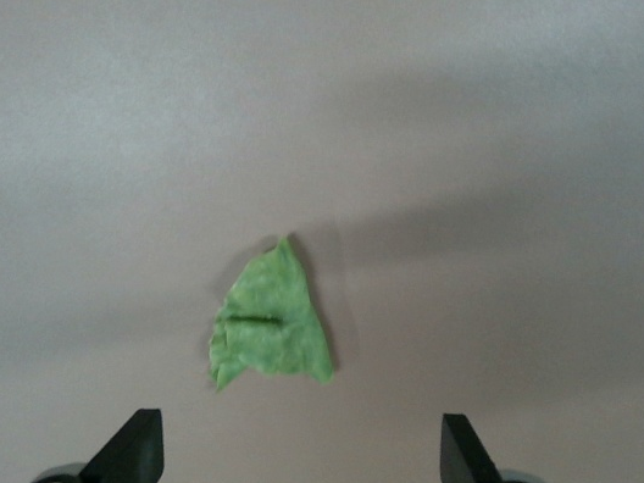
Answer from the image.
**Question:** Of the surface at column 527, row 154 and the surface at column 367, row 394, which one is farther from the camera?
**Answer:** surface at column 367, row 394

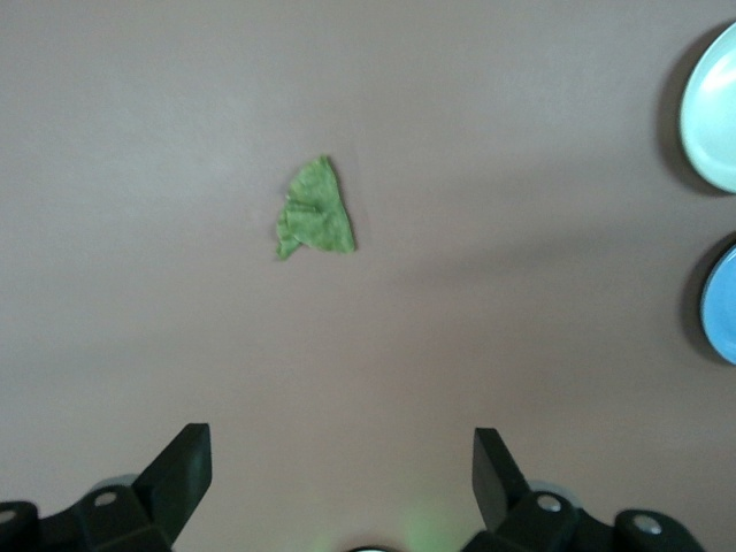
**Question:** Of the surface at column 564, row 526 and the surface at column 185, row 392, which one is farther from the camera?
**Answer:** surface at column 185, row 392

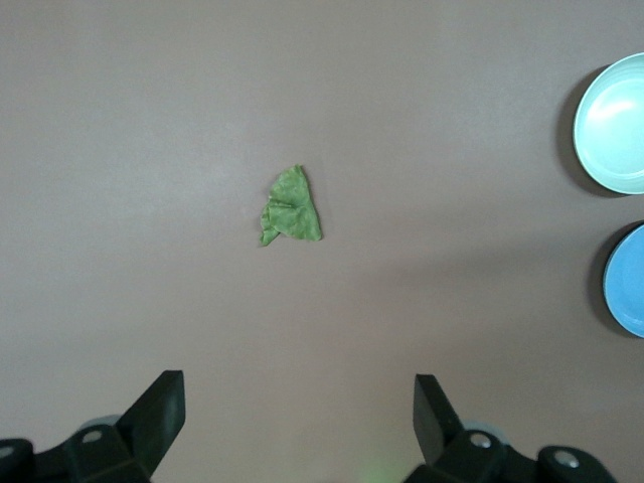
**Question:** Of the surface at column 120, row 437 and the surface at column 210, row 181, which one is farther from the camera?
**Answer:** surface at column 210, row 181

